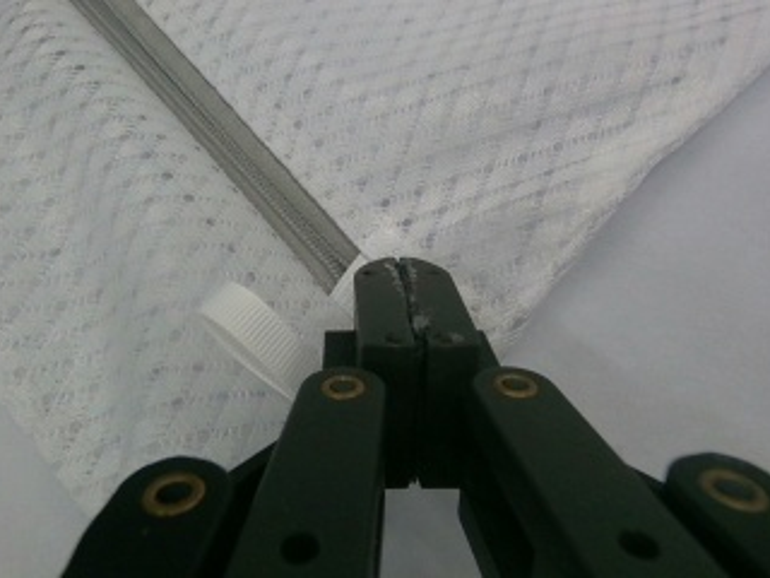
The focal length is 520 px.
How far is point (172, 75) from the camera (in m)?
0.137
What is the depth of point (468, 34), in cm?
13.1
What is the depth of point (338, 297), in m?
0.102
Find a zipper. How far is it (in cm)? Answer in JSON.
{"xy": [309, 232], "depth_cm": 11.7}
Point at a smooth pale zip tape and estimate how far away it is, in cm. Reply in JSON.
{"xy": [246, 326], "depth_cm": 9.4}
